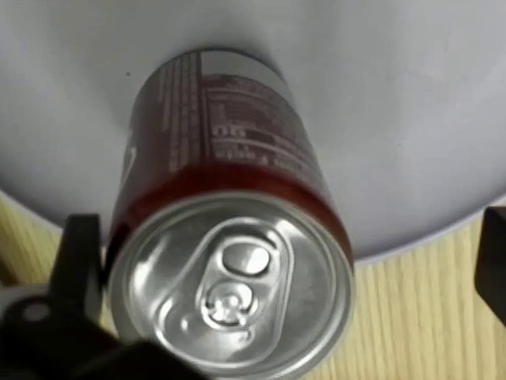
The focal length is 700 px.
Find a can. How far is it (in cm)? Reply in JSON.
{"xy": [231, 255], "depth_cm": 14.9}
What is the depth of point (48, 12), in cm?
23.5
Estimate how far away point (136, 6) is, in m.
0.233
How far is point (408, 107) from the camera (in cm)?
24.2
